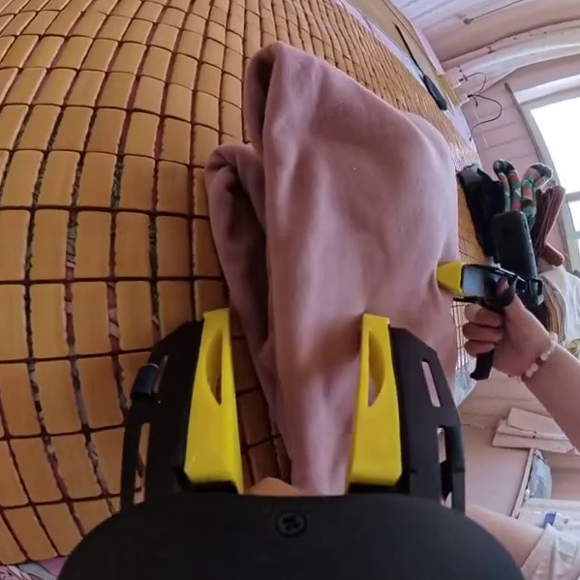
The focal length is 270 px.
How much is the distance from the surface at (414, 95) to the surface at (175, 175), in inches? 27.4 inches
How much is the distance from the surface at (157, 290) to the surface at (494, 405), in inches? 78.4 inches
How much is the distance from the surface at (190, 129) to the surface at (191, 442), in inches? 7.3 inches
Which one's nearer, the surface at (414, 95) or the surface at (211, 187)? the surface at (211, 187)
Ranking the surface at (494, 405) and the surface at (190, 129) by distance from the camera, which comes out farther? the surface at (494, 405)
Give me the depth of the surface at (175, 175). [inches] 6.0 inches
